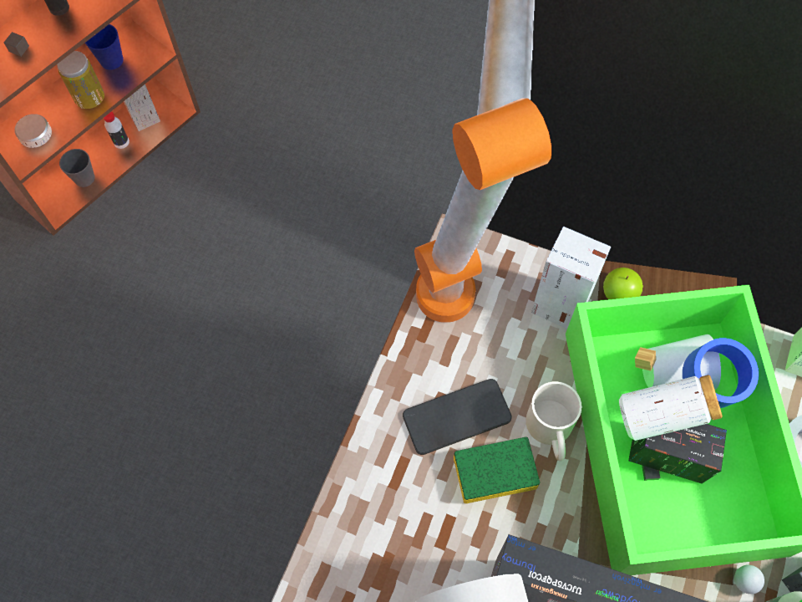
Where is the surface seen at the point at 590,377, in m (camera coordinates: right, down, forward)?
(0.274, 0.111, 1.378)

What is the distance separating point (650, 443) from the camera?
1356 millimetres

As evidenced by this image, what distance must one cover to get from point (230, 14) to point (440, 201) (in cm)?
93.0

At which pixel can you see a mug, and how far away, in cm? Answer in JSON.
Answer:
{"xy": [553, 412], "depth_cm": 146.5}

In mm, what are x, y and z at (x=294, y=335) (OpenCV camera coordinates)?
(-281, 92, 2514)

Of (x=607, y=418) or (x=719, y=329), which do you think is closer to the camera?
(x=607, y=418)

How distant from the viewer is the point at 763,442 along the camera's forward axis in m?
1.40

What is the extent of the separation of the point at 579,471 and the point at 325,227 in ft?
4.55

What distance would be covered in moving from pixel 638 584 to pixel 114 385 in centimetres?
166.3

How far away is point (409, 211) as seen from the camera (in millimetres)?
2664

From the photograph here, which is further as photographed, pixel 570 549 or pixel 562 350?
pixel 562 350

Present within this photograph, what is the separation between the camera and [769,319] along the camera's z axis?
1.99 m

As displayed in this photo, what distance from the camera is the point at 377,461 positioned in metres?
1.44

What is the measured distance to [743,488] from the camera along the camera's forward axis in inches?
55.67

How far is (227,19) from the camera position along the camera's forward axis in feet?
9.68

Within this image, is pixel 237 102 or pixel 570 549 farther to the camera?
pixel 237 102

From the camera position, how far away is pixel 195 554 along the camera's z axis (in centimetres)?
228.4

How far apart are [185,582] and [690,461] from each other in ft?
4.48
